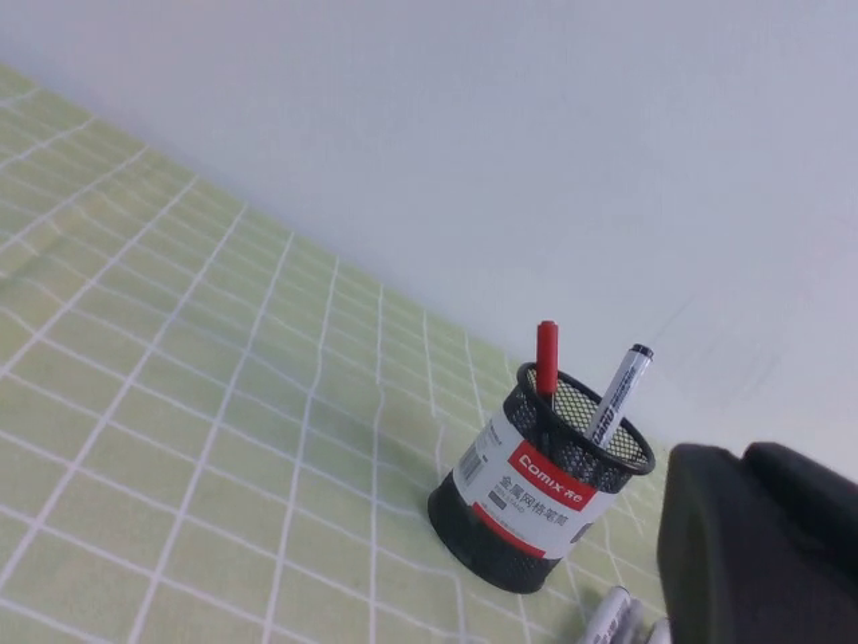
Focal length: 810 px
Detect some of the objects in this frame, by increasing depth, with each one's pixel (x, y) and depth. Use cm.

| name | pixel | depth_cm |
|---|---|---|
| black mesh pen holder | [557, 430] | 42.5 |
| red pen | [547, 332] | 45.8 |
| silver marker pen | [606, 419] | 46.7 |

